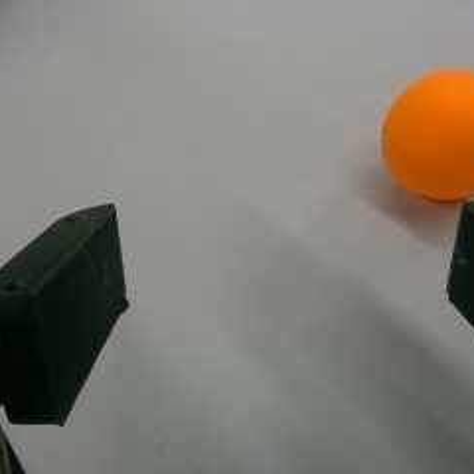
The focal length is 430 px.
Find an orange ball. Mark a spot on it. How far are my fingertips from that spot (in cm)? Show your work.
Where the fingertips would meet: pixel (290, 261), depth ≈ 11.2 cm
Orange ball: pixel (449, 133), depth ≈ 12.1 cm
Forward = object depth - fingertip depth = 12.1 - 11.2 = 0.9 cm
Right of the fingertips ≈ 4.6 cm
Down from the fingertips ≈ -3.6 cm
Total distance = sqrt(forward^2 + right^2 + down^2) = sqrt(0.9^2 + 4.6^2 + (-3.6)^2) = 5.9 cm
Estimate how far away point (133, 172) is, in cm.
19.2
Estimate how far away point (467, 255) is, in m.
0.10
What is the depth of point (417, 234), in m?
0.14
